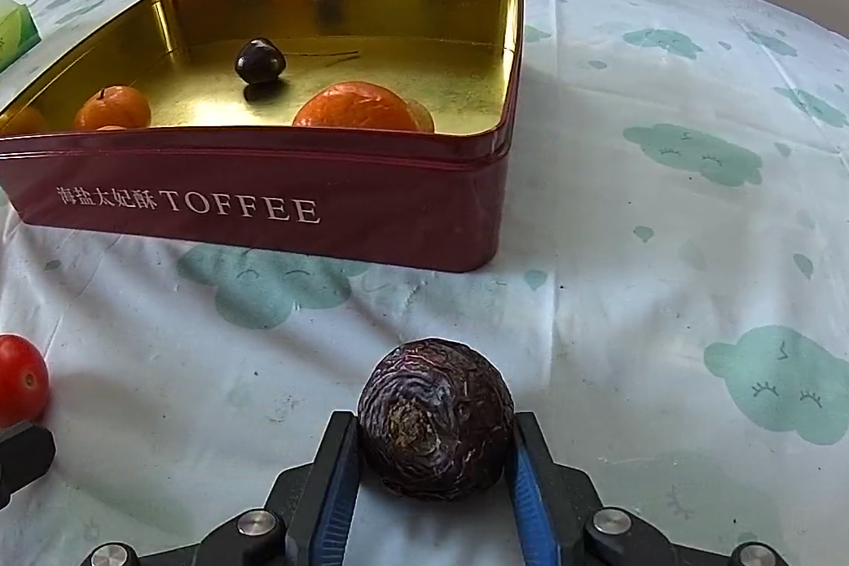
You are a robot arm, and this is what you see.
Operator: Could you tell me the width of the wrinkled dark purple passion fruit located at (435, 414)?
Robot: 3.6 centimetres.
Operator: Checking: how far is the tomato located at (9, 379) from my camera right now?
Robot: 11.2 centimetres.
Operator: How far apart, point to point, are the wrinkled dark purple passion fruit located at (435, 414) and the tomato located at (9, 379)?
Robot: 13.1 centimetres.
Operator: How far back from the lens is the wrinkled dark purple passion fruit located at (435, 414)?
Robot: 10.5 centimetres.
